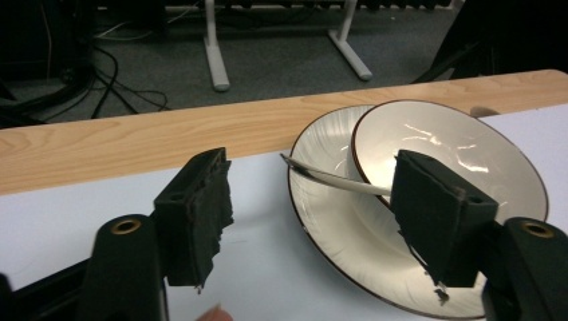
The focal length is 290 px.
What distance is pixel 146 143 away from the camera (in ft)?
0.899

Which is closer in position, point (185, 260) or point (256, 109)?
point (185, 260)

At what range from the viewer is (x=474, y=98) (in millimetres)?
396

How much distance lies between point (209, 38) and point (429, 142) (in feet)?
4.769

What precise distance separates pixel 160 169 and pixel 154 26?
1.492 m

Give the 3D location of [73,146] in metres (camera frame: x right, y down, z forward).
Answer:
(-0.192, -0.013, 0.262)

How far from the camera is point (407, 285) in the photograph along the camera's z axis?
184 mm

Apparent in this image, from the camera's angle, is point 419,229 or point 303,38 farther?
point 303,38

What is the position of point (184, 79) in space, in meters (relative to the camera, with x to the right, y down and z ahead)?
(-0.461, -0.376, 1.340)

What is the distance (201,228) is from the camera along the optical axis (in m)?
0.075

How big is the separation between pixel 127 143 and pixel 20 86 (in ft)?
4.286

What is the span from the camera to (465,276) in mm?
76

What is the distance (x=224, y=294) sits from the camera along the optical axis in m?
0.178

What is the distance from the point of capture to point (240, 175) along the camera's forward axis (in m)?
0.239

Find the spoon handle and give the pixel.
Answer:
[328,177]

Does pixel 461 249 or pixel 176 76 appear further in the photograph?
pixel 176 76

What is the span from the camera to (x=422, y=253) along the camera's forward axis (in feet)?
0.284

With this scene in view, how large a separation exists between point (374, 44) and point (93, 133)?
1.805 meters
